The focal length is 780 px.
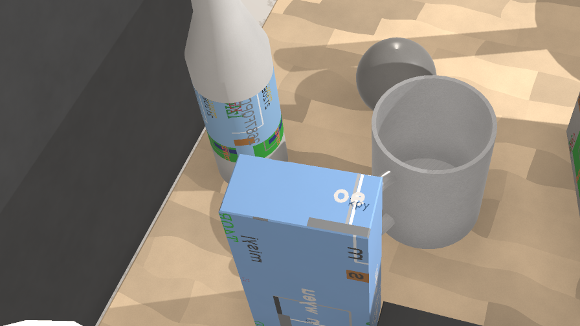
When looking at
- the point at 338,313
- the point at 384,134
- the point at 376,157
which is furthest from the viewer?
the point at 384,134

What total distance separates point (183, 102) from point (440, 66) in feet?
2.449

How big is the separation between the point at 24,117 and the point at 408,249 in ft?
1.843

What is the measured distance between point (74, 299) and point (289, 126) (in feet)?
2.150

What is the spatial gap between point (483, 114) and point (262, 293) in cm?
19.9

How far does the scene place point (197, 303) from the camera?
585 mm

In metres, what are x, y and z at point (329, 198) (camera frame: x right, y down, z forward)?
(0.021, 0.019, 0.419)

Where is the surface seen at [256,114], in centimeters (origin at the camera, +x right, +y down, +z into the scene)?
(-2.4, -3.5, 56.1)

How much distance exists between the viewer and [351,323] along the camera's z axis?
1.654 ft

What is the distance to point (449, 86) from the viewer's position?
0.554 meters

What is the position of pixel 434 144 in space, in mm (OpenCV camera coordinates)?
(115, -15, 617)

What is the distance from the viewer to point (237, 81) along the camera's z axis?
52.5 centimetres

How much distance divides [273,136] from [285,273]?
15.7 centimetres

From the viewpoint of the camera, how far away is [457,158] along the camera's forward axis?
24.25 inches

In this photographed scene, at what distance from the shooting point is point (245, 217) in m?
0.419

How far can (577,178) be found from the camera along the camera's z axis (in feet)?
1.984

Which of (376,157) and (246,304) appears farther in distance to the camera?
(246,304)

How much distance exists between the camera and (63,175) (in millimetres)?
1066

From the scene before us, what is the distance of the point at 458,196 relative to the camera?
0.535 m

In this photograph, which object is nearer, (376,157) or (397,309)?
(397,309)

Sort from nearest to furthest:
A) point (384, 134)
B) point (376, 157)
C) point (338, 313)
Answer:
point (338, 313), point (376, 157), point (384, 134)

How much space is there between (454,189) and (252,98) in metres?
0.153
